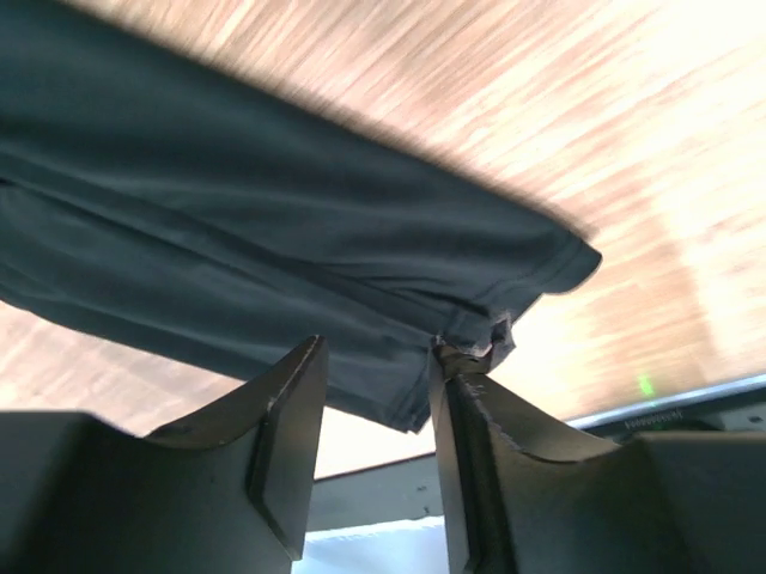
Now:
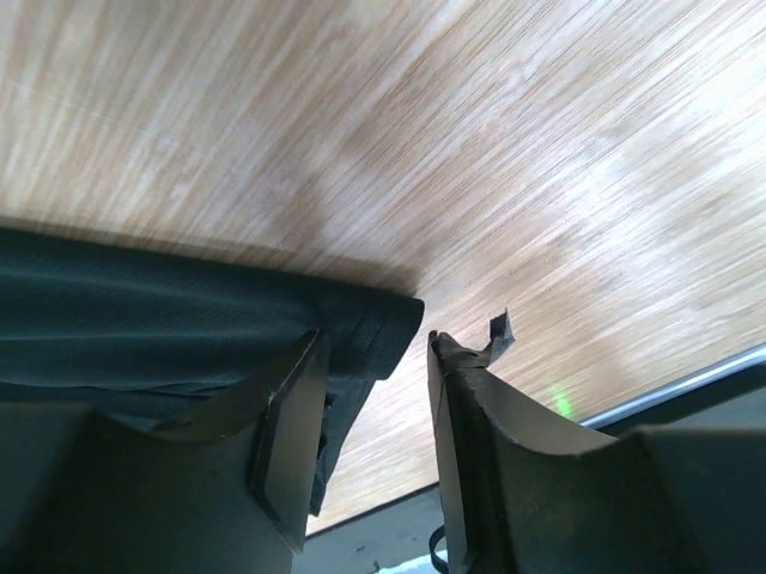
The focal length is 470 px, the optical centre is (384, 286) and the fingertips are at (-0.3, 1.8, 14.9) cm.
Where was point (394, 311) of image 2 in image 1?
[576, 257]
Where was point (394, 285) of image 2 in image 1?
[583, 237]
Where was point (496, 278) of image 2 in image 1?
[658, 246]
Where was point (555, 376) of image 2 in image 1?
[664, 345]
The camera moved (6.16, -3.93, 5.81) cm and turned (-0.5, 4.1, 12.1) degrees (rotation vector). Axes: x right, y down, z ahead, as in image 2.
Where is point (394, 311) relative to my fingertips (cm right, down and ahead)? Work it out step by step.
Same point in image 1: (576, 257)
Lens distortion: small
Corrected for the turn = (576, 257) rotated by (0.5, -4.1, -12.1) degrees = (528, 219)
Shift in x = 528 - 394 = 134 px
Pixels from centre = 528 - 384 = 144 px
Depth = (focal length * move right - pixels from centre * move ahead) / shift = (470 * 6.16 - 144 * 5.81) / 134 = (2895.2 - 836.64) / 134 = 2058.56 / 134 = 15.4 cm
Right of the camera = (x - centre x) * depth / focal length = (394 - 384) * 15.4 / 470 = 0.3 cm
Down from the camera = (y - centre y) * depth / focal length = (311 - 286) * 15.4 / 470 = 0.8 cm
Offset = (right, down, depth) - fingertips = (0.3, 0.8, 15.4) - (-0.3, 1.8, 14.9) = (0.6, -1.0, 0.5) cm
Between the fingers? maybe
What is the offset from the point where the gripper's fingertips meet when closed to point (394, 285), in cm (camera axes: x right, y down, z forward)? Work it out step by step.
Same point in image 1: (583, 237)
Lens distortion: small
Corrected for the turn = (583, 237) rotated by (0.5, -4.1, -12.1) degrees = (530, 198)
Shift in x = 530 - 394 = 136 px
Pixels from centre = 530 - 384 = 146 px
Depth = (focal length * move right - pixels from centre * move ahead) / shift = (470 * 6.16 - 146 * 5.81) / 136 = (2895.2 - 848.26) / 136 = 2046.94 / 136 = 15.1 cm
Right of the camera = (x - centre x) * depth / focal length = (394 - 384) * 15.1 / 470 = 0.3 cm
Down from the camera = (y - centre y) * depth / focal length = (285 - 286) * 15.1 / 470 = 0.0 cm
Offset = (right, down, depth) - fingertips = (0.3, 0.0, 15.1) - (-0.3, 1.8, 14.9) = (0.6, -1.8, 0.2) cm
Between the fingers? no
